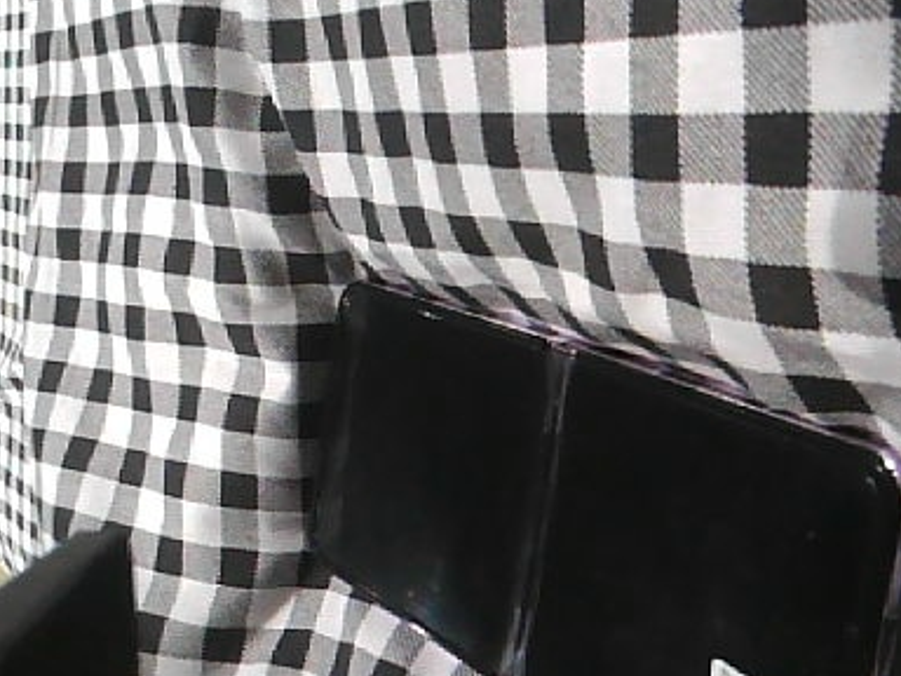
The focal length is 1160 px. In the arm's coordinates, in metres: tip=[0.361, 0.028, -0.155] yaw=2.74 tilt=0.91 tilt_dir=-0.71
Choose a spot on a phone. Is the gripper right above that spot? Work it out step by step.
Phone: pixel (669, 557)
Spot straight below the gripper: (879, 512)
Error right in the picture ≈ -0.040 m
Error up in the picture ≈ -0.018 m
Picture right, in the arm's axes = (cos(yaw), sin(yaw)) = (cos(2.74), sin(2.74)) = (-0.920, 0.391)
Picture up, in the arm's axes = (-sin(yaw), cos(yaw)) = (-0.391, -0.920)
Move = error right · picture right + error up · picture up = -0.040 · (-0.920, 0.391) + (-0.018) · (-0.391, -0.920) = (0.044, 0.001) m
Target = tip + move = (0.361, 0.028) + (0.044, 0.001) = (0.405, 0.029) m
Distance to move = √(0.044² + 0.001²) = 0.044 m
Lined up (within 0.02 m)? 0.044 ≥ 0.02, so no
